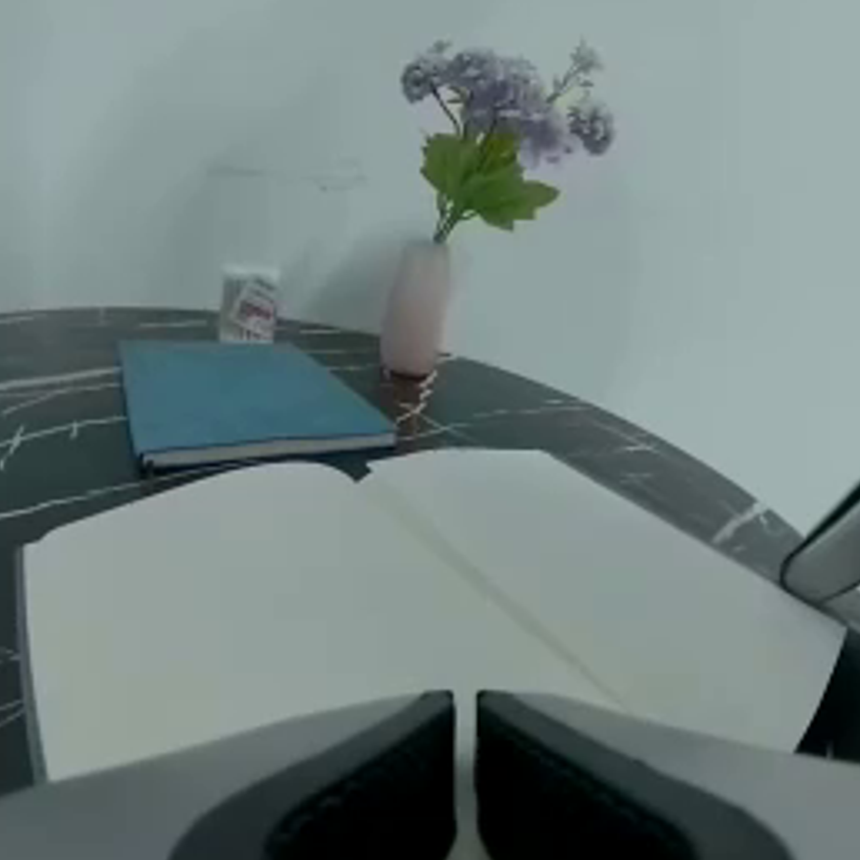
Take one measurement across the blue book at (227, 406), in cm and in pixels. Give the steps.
Physical size ≈ 15.7 cm
Endpoints: (128, 406), (375, 406)
Size in the image = 375 - 128 = 247 px
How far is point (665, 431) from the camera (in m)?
0.701
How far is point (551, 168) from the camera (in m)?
0.567
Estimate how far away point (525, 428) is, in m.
0.409
